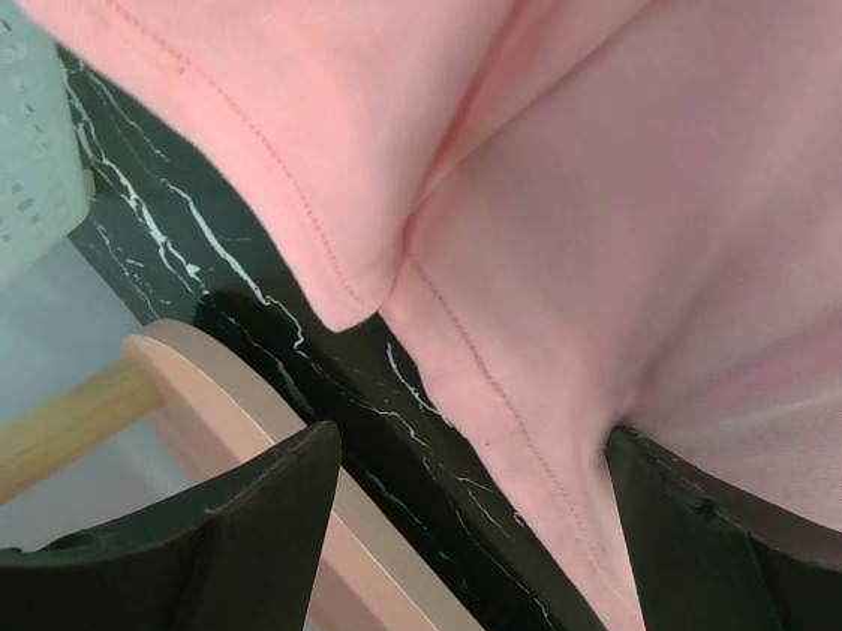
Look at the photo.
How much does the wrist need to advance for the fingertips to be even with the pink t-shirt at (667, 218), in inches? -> 0.5 inches
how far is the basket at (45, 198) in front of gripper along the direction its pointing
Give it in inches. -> 5.0 inches
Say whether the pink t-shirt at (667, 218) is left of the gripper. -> no
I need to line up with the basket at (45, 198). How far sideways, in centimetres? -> left 18.1 centimetres
